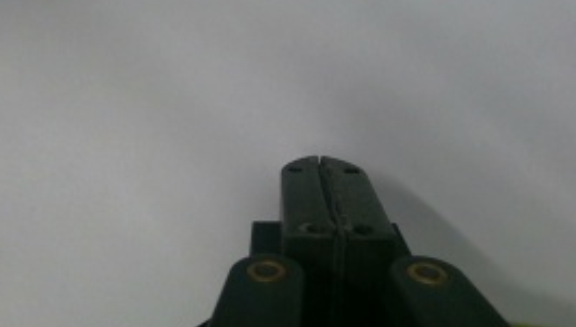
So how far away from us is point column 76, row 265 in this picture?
roughly 122 millimeters
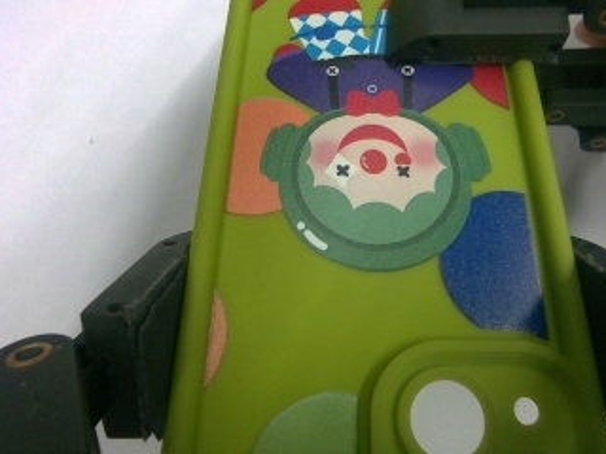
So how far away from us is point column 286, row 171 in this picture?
roughly 83 millimeters
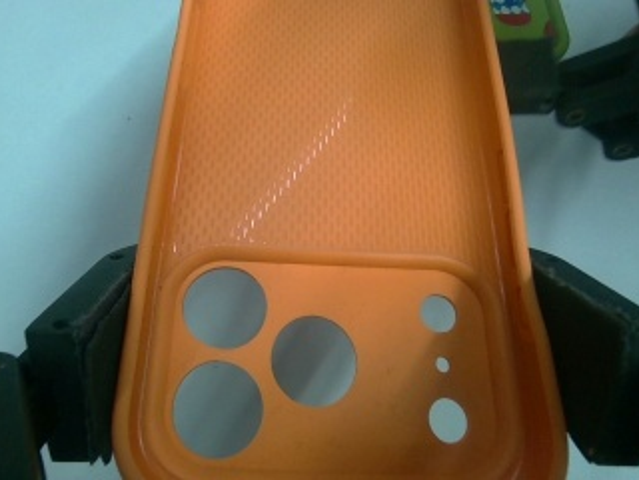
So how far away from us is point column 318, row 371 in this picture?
roughly 159 millimeters
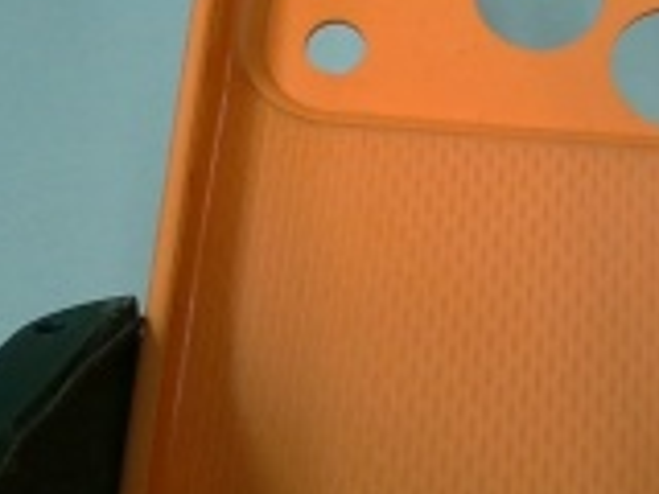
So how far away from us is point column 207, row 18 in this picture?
roughly 94 millimeters
